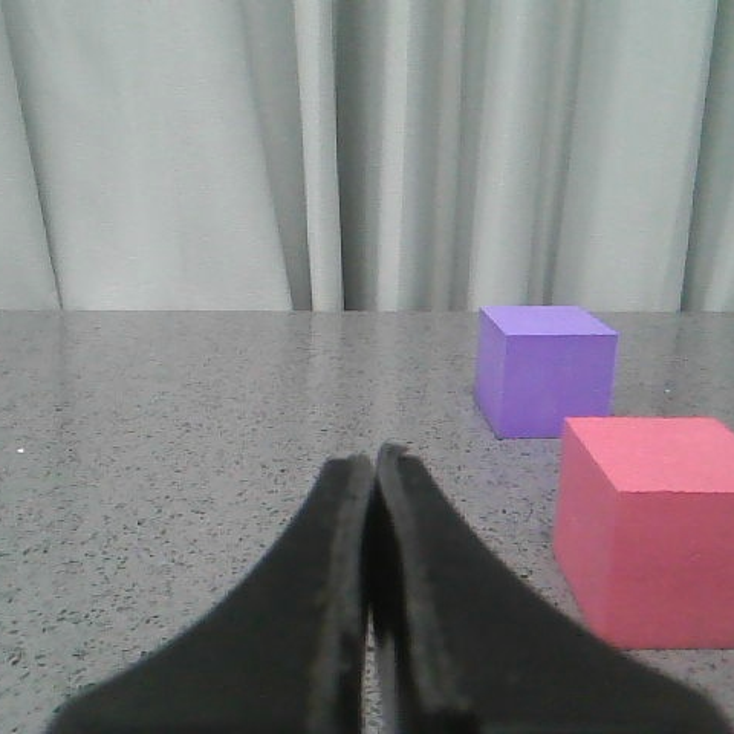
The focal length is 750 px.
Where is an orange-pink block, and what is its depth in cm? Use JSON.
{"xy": [678, 523], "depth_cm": 23.9}
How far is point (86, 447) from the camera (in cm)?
39.2
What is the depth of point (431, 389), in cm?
48.2
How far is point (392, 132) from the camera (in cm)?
63.0
